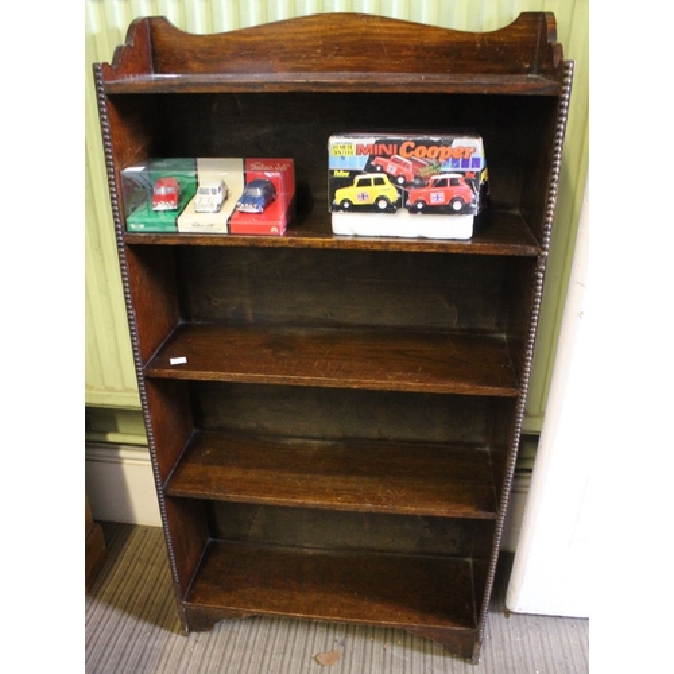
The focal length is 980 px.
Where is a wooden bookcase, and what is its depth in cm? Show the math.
Location: (337, 326)
Endpoints: (337, 14), (337, 618)
Span in the image = 618 - 14 = 604 px
Physical span ≈ 108.0 cm
Distance from the camera = focal length * physical span / span in the image = 980 * 108.0 / 604 = 175.2 cm
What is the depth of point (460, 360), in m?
1.69
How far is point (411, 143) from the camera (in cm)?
148.1
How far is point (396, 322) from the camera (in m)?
1.79
